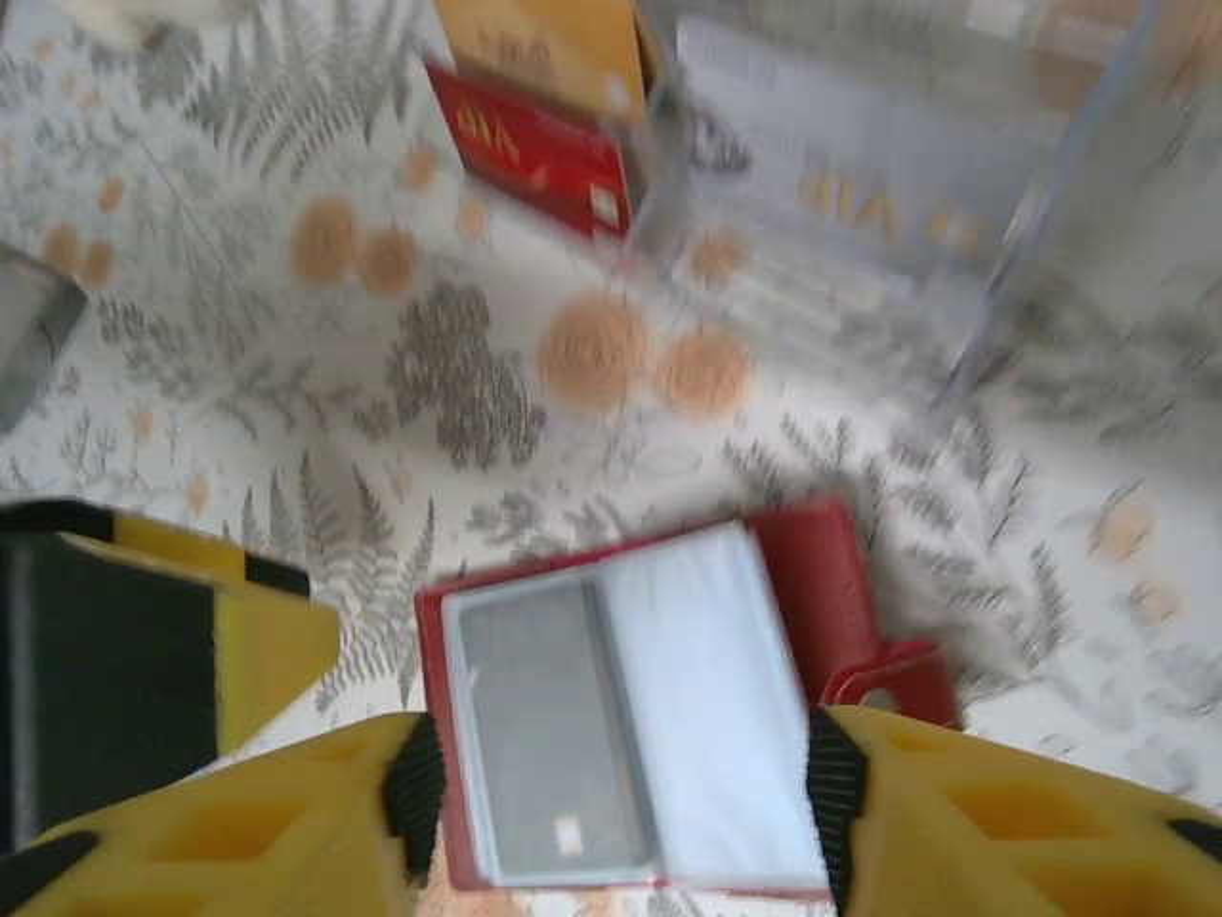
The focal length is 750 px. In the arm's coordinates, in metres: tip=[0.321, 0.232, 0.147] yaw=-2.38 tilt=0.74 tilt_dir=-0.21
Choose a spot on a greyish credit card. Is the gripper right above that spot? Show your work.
Greyish credit card: at (545, 734)
Spot straight below the gripper: (823, 650)
Gap right in the picture ≈ -0.090 m
Gap up in the picture ≈ -0.029 m
Picture right, in the arm's axes = (cos(yaw), sin(yaw)) = (cos(-2.38), sin(-2.38)) = (-0.724, -0.690)
Picture up, in the arm's axes = (-sin(yaw), cos(yaw)) = (0.690, -0.724)
Move = gap right * picture right + gap up * picture up = -0.090 * (-0.724, -0.690) + (-0.029) * (0.690, -0.724) = (0.045, 0.083) m
Target = tip + move = (0.321, 0.232) + (0.045, 0.083) = (0.366, 0.315) m
Length of the move = sqrt(0.045^2 + 0.083^2) = 0.094 m
Lined up (within 0.02 m)? 0.094 >= 0.02, so no
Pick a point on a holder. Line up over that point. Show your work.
Holder: at (841, 595)
Spot straight below the gripper: (823, 650)
Gap right in the picture ≈ 0.005 m
Gap up in the picture ≈ 0.014 m
Picture right, in the arm's axes = (cos(yaw), sin(yaw)) = (cos(-2.38), sin(-2.38)) = (-0.724, -0.690)
Picture up, in the arm's axes = (-sin(yaw), cos(yaw)) = (0.690, -0.724)
Move = gap right * picture right + gap up * picture up = 0.005 * (-0.724, -0.690) + 0.014 * (0.690, -0.724) = (0.006, -0.014) m
Target = tip + move = (0.321, 0.232) + (0.006, -0.014) = (0.327, 0.218) m
Length of the move = sqrt(0.006^2 + (-0.014)^2) = 0.015 m
Lined up already (within 0.02 m)? 0.015 < 0.02, so yes
